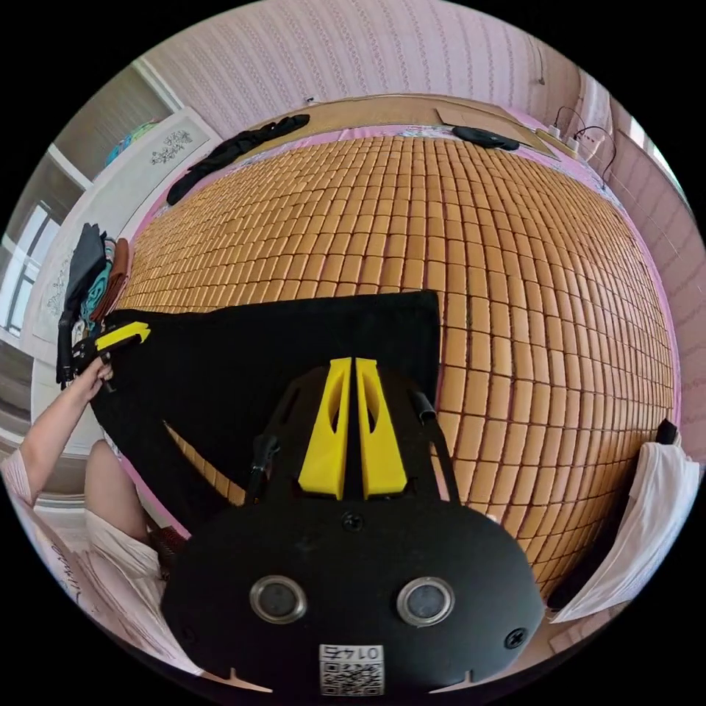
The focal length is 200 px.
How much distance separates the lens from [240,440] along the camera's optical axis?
0.187 m

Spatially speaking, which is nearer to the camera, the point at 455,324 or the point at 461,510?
the point at 461,510

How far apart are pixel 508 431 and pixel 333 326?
18.8 cm

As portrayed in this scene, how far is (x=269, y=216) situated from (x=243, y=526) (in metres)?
0.397

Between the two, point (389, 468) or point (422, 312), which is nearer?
point (389, 468)

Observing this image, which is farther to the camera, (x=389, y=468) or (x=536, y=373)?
(x=536, y=373)

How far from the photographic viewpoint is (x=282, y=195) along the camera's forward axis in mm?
294

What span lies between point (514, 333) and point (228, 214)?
0.532m

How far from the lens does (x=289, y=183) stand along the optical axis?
12.02 inches

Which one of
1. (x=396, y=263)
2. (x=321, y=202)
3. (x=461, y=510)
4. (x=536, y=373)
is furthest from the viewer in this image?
(x=321, y=202)

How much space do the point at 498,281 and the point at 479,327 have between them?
64 millimetres

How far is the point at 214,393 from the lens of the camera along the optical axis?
207 mm

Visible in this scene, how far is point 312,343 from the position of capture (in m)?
0.197

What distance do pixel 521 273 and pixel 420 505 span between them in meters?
0.254

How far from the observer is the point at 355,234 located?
229mm

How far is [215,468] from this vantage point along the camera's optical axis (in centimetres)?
18.6

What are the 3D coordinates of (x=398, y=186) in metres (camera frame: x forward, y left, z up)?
(0.240, -0.069, 0.262)

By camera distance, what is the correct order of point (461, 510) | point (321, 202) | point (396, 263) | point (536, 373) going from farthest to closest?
point (321, 202)
point (396, 263)
point (536, 373)
point (461, 510)

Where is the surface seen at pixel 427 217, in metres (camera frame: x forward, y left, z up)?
(0.215, -0.096, 0.182)

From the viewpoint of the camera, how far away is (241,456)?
0.599ft

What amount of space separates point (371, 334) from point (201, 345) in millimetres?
224

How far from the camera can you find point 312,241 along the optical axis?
238mm

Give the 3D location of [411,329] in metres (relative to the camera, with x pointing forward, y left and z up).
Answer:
(0.181, -0.053, 0.028)
